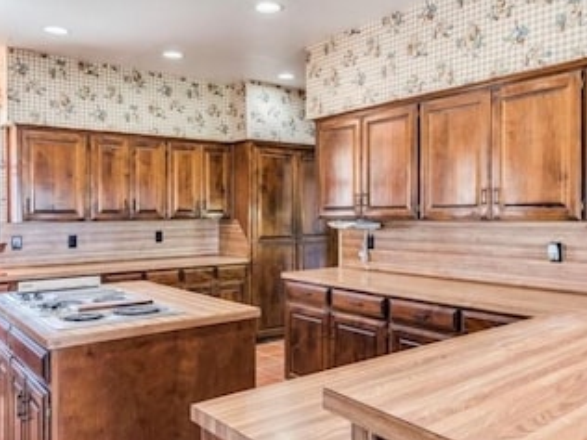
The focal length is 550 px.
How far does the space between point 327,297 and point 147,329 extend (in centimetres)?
156

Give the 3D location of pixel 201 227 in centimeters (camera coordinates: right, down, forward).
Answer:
(-98, 8, 602)

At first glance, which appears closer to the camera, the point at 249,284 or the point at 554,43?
the point at 554,43

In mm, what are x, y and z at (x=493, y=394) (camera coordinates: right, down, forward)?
(341, 296, 920)

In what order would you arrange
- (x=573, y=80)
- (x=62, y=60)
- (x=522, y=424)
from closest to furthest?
(x=522, y=424) → (x=573, y=80) → (x=62, y=60)

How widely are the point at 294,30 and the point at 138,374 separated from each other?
275cm

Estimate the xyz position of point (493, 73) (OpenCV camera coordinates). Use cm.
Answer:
(114, -83, 305)

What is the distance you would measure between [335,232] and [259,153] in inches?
50.5

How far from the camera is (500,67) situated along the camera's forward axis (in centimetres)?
301

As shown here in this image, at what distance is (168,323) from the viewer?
92.3 inches

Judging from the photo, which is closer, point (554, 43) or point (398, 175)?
point (554, 43)

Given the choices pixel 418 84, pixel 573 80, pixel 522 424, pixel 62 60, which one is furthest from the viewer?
pixel 62 60

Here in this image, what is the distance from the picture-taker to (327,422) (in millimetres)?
1234

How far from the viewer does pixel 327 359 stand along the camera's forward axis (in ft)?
11.9

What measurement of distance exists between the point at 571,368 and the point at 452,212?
2.31m

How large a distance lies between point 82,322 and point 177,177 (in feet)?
10.7

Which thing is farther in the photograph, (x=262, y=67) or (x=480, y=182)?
(x=262, y=67)

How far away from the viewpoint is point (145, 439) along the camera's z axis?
2.33 meters

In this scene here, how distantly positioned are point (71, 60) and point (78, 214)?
135 centimetres

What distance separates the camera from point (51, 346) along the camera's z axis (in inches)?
82.4

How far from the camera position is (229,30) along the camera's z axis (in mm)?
4033

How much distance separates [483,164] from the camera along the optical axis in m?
3.10

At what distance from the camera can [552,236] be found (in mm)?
3106
